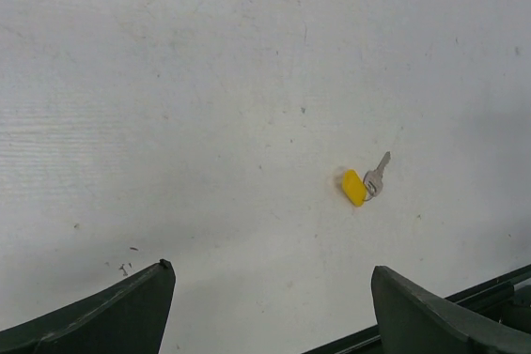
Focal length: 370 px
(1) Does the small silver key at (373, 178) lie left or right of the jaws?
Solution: The small silver key at (373, 178)? right.
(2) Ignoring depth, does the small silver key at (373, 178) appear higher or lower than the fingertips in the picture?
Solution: The small silver key at (373, 178) is higher in the picture.
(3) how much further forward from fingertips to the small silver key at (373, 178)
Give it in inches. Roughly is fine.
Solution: 8 inches.
